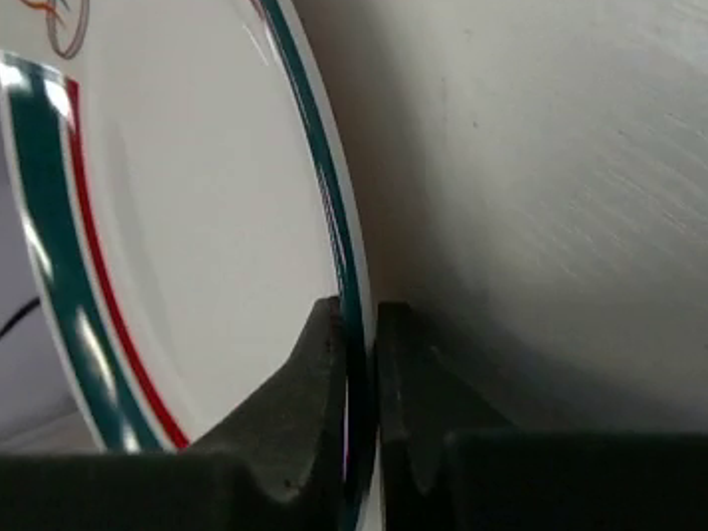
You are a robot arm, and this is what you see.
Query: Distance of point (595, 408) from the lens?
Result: 0.108 metres
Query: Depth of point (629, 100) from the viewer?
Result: 0.085 metres
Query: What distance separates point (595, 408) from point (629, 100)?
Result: 0.045 metres
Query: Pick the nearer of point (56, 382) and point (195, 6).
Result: point (195, 6)
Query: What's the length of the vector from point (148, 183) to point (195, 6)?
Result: 0.081 metres
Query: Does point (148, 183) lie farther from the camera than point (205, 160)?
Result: yes
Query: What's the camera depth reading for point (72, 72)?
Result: 0.250 metres
